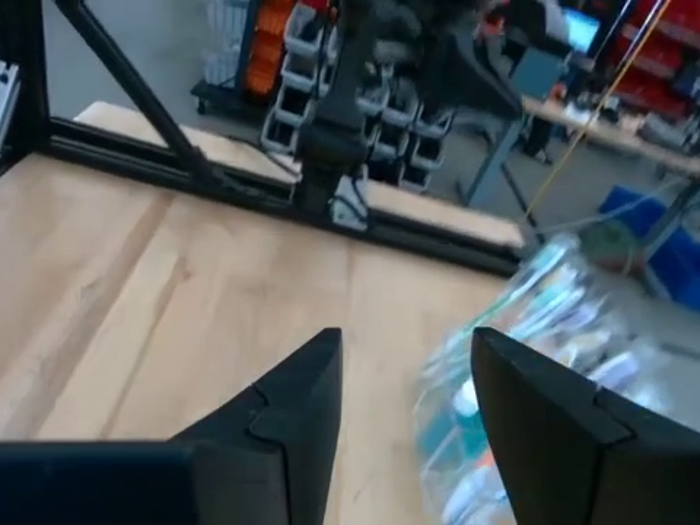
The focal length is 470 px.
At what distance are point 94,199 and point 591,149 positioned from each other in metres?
4.631

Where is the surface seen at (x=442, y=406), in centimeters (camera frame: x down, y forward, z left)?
(13.0, 42.6, -8.4)

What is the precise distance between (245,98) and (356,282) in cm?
207.8

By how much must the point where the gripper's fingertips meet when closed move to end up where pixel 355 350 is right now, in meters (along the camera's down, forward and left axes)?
(0.076, 0.399, 0.007)

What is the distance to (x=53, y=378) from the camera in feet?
1.252

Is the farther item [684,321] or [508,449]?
[684,321]

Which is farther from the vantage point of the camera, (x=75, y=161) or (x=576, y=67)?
(x=576, y=67)

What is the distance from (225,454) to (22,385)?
419mm

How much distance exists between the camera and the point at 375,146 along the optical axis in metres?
2.216

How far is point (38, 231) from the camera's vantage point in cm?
49.7

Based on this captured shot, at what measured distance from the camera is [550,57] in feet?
6.535

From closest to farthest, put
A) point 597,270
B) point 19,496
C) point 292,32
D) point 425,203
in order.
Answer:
point 19,496, point 425,203, point 292,32, point 597,270

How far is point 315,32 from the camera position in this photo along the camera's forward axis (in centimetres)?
199.4

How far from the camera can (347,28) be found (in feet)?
1.493

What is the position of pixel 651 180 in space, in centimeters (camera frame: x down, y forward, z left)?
(-74.2, 415.0, -271.0)

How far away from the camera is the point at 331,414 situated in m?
0.088

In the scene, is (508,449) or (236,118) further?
(236,118)

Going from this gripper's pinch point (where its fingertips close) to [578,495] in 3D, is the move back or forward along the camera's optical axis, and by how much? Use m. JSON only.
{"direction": "back", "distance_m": 0.046}

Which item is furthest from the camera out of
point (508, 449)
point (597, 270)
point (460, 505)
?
point (597, 270)

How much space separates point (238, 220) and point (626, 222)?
10.195ft

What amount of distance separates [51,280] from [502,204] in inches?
108.11

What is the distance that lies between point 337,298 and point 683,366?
2395mm

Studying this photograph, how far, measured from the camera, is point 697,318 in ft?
8.808

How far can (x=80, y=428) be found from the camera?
1.178 ft

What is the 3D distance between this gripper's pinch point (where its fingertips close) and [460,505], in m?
0.315

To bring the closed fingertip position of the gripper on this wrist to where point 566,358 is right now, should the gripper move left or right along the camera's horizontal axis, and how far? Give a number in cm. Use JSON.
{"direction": "right", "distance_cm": 16.8}

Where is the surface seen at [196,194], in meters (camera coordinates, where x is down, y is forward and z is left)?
(-0.090, 0.628, 0.203)
